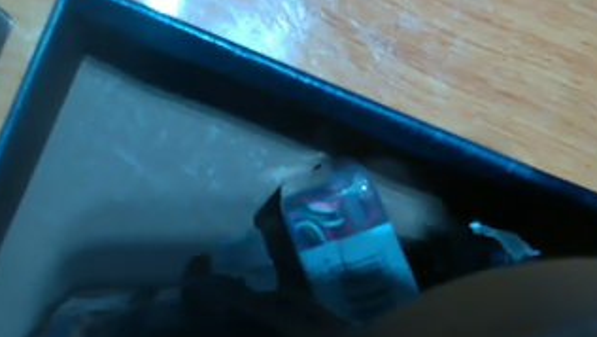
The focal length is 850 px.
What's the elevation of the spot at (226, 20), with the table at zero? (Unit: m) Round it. 0.00 metres
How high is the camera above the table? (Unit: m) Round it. 0.27 metres
